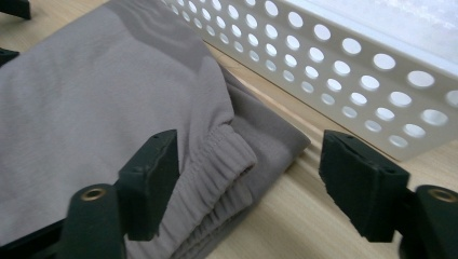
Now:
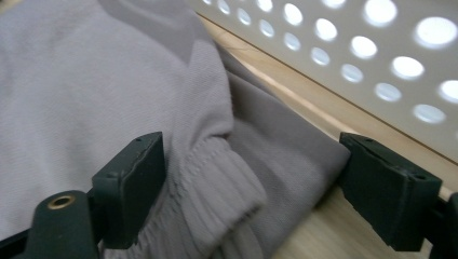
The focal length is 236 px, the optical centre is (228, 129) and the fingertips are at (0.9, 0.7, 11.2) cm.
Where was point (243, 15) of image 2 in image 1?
[238, 46]
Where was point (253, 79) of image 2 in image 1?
[244, 89]
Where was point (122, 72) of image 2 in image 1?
[151, 82]
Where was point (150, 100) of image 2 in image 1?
[172, 101]
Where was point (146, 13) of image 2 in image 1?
[166, 39]
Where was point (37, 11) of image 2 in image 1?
[82, 34]
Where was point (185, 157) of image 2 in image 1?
[205, 137]
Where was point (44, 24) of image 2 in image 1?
[86, 44]
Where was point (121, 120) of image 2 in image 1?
[151, 115]
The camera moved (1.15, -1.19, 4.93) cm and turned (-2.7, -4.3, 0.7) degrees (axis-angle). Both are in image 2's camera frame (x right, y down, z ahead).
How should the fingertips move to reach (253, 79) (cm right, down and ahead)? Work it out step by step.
In image 1: (244, 89)
Lens distortion: small
Without the rotation = (244, 89) rotated by (2.7, 4.3, -0.7) degrees = (262, 77)
Disparity in x = 262 − 253 = 9 px, too small to triangulate
Depth by eye ≈ 12.6 cm
Right of the camera = (x − centre x) × depth / focal length = (253 − 228) × 12.6 / 236 = 1.3 cm
Down from the camera = (y − centre y) × depth / focal length = (79 − 129) × 12.6 / 236 = -2.7 cm
From the fingertips = (right, down, depth) − fingertips = (1.3, -2.7, 12.6) − (0.9, 0.7, 11.2) = (0.4, -3.4, 1.4) cm
Between the fingers? no
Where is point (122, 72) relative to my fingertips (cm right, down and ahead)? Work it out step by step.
In image 1: (151, 82)
Lens distortion: small
Without the rotation = (151, 82) rotated by (2.7, 4.3, -0.7) degrees = (169, 72)
Disparity in x = 169 − 122 = 47 px
Pixels from centre = 169 − 228 = -59 px
Depth = (focal length × move right − pixels from centre × move ahead) / disparity = (236 × 1.15 − (-59) × 4.93) / 47 = (271.4 − (-290.87)) / 47 = 562.27 / 47 = 12.0 cm
Right of the camera = (x − centre x) × depth / focal length = (122 − 228) × 12.0 / 236 = -5.4 cm
Down from the camera = (y − centre y) × depth / focal length = (72 − 129) × 12.0 / 236 = -2.9 cm
From the fingertips = (right, down, depth) − fingertips = (-5.4, -2.9, 12.0) − (0.9, 0.7, 11.2) = (-6.3, -3.6, 0.8) cm
Between the fingers? no
